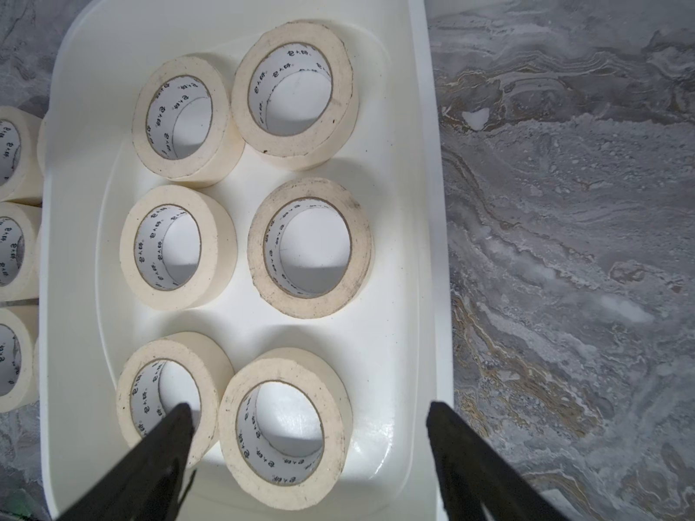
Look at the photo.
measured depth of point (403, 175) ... 0.274 m
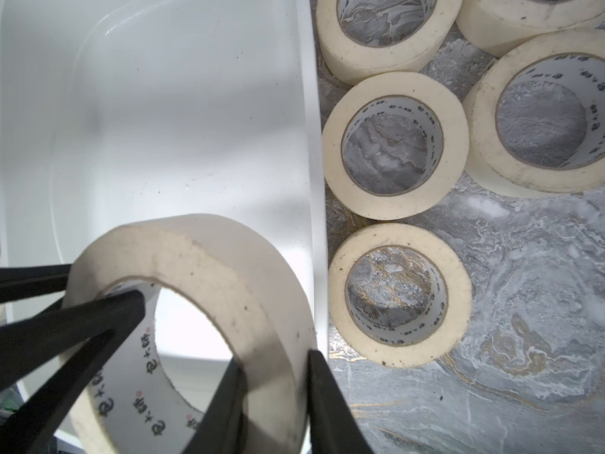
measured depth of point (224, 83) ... 0.285 m
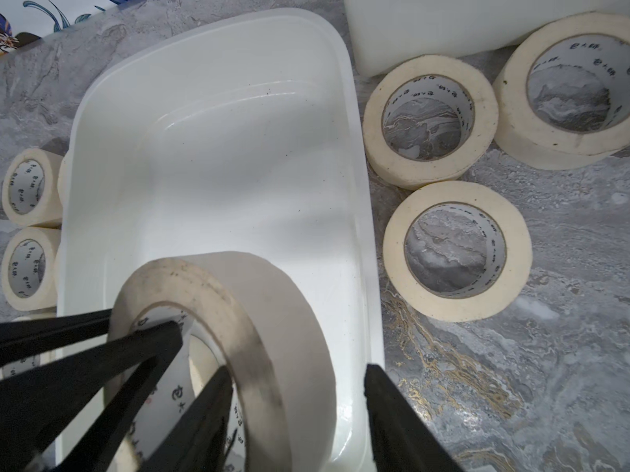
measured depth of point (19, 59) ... 0.472 m
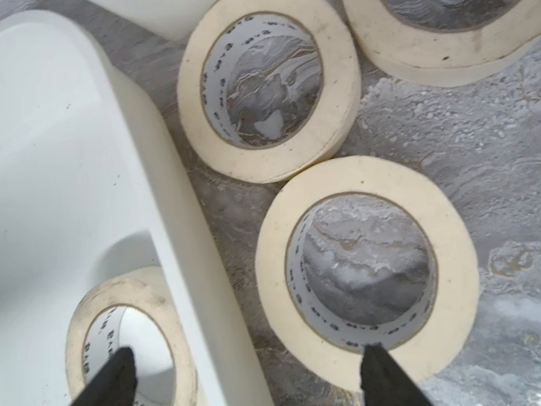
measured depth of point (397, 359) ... 0.203 m
